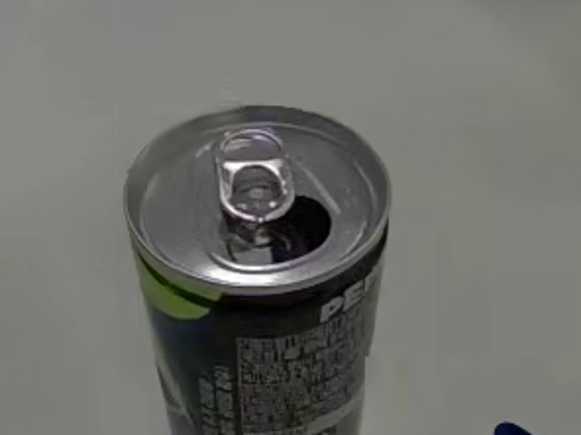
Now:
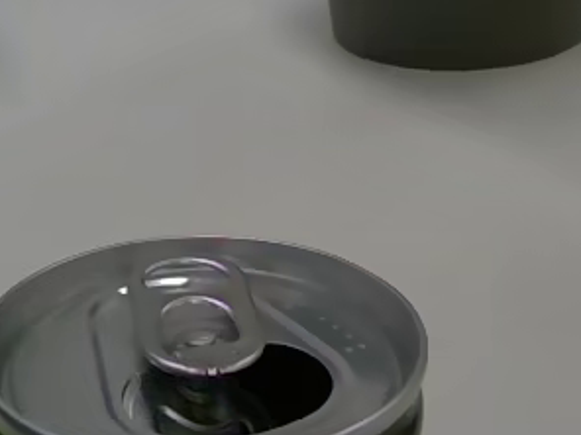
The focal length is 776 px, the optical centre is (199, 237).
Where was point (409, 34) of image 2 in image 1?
out of view
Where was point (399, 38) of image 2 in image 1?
out of view
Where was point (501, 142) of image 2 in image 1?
[486, 8]
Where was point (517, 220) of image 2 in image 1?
[485, 82]
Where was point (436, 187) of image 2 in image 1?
[420, 45]
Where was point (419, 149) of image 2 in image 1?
[410, 9]
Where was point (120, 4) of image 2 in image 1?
out of view
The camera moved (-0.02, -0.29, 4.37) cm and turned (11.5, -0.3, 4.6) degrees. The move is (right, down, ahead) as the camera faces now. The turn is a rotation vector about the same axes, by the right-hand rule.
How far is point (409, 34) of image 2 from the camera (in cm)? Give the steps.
In image 1: out of view, so can't triangulate
Estimated depth ≈ 41.4 cm
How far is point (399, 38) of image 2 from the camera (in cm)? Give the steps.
In image 1: out of view, so can't triangulate
Estimated depth ≈ 41.8 cm
